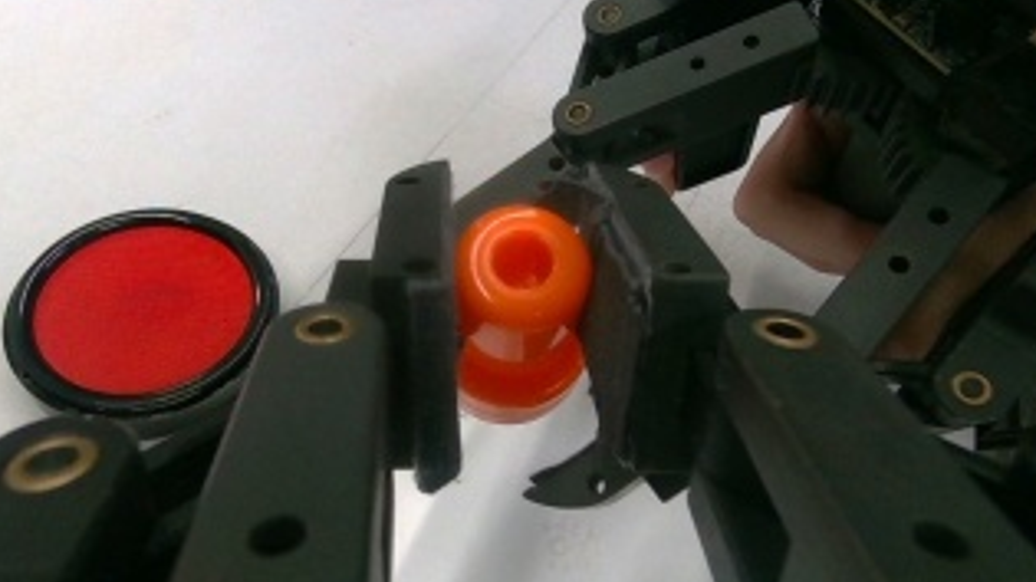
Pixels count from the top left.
1. Which side edge of the image is the red disc close to, left or right? Answer in JSON.
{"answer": "left"}
2. Counting the small orange bottle at (521, 251) and the red disc, how many lie further left in the image than the red disc: one or none? Answer in JSON.
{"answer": "none"}
